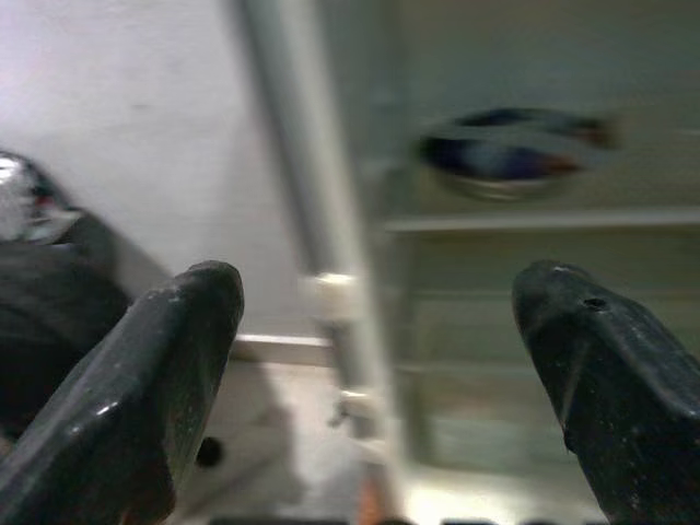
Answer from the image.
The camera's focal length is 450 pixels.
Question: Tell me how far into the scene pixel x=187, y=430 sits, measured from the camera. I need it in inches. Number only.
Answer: 2.8

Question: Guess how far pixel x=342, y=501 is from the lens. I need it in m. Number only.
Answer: 0.816

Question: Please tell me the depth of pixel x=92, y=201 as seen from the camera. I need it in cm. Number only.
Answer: 88.4

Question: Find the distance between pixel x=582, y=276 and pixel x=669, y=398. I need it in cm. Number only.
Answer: 3.3

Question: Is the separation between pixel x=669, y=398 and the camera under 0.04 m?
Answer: No

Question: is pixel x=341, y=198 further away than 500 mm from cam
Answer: No

